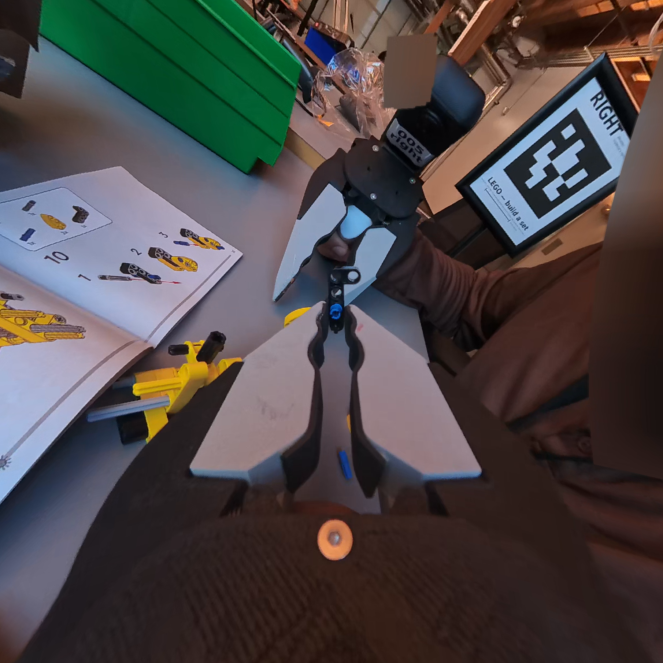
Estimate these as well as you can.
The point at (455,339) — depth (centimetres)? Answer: About 45.5 cm from the camera.
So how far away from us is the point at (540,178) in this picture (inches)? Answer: I'd estimate 25.7 in.
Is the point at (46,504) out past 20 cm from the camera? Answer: no
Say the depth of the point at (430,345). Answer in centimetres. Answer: The depth is 46.7 cm.
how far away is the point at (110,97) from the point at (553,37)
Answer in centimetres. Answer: Roughly 668.8 cm.
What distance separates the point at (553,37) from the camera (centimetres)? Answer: Somewhere near 427.7 cm.
